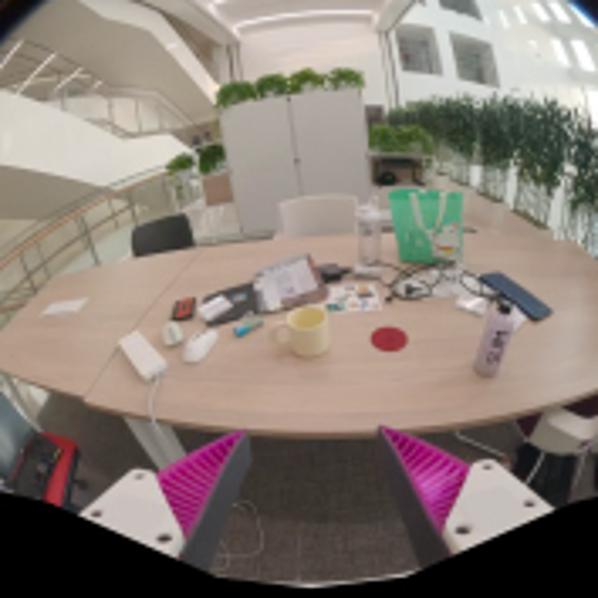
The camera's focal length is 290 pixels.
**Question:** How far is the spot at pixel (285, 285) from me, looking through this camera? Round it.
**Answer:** Maybe 96 centimetres.

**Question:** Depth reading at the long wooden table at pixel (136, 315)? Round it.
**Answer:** Roughly 96 centimetres.

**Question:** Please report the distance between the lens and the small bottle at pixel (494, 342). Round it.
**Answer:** About 49 centimetres.

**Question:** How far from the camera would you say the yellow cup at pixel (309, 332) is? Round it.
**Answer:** The depth is 65 centimetres.

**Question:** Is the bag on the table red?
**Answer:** No, it's green

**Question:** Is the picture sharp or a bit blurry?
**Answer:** A bit blurry

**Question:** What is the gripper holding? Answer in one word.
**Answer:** Nothing

